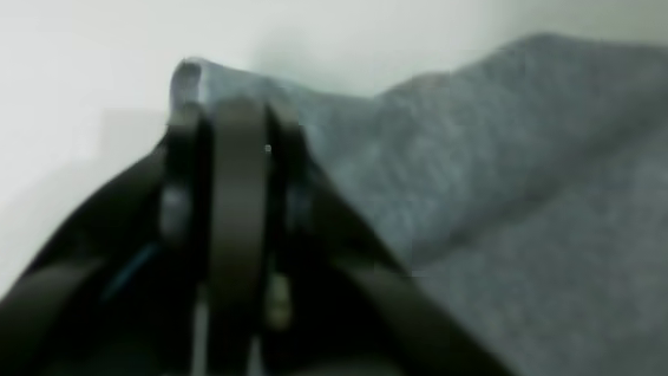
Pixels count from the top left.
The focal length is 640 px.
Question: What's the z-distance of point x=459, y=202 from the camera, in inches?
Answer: about 6.8 inches

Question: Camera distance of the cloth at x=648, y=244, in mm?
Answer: about 186 millimetres

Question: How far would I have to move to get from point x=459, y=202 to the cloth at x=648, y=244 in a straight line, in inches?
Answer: about 2.1 inches

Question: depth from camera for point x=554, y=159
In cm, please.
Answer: about 18.3 centimetres

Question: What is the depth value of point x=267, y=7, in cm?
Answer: about 18.5 centimetres

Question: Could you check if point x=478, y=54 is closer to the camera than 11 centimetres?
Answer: nope

